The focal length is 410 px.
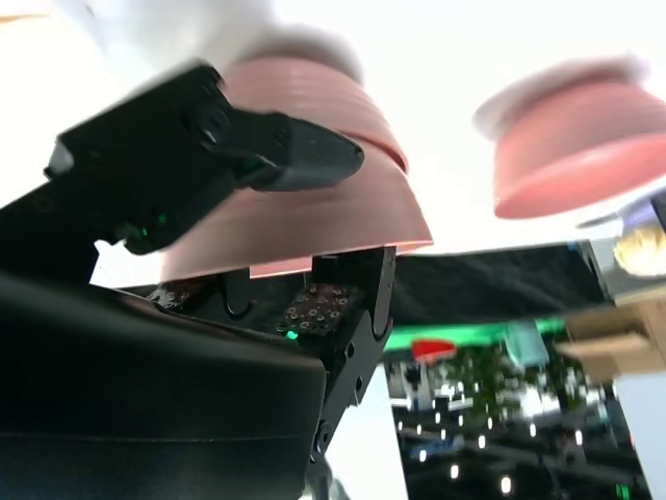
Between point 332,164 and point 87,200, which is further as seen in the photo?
point 332,164

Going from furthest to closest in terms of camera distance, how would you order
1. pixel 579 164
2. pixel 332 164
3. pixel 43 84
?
1. pixel 579 164
2. pixel 43 84
3. pixel 332 164

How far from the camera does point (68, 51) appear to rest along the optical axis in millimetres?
170

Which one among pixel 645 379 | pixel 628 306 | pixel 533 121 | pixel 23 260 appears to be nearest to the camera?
pixel 23 260

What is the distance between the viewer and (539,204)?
32.3cm

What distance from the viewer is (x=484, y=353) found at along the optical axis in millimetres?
3956

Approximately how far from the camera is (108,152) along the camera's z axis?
0.235 ft

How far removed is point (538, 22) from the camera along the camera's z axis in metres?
0.198

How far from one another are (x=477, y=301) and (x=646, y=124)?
695mm

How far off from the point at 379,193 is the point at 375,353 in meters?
0.054

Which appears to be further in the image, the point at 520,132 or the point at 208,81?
the point at 520,132

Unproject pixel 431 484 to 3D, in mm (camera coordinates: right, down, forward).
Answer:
(1157, 2819, 4935)

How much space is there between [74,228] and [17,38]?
0.148 m

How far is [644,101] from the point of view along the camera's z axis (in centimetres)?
23.2

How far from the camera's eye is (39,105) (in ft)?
0.646

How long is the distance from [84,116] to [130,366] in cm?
20.1

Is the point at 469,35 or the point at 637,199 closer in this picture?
the point at 469,35

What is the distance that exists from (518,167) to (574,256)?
2.811ft

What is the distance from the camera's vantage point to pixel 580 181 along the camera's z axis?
1.028 feet

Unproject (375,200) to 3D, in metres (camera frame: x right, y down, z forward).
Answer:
(0.013, -0.017, 0.136)

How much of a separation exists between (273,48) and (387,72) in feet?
0.207

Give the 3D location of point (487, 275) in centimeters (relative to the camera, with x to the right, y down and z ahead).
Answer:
(32.9, 5.0, 89.1)

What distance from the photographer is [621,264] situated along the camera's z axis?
1.776 ft
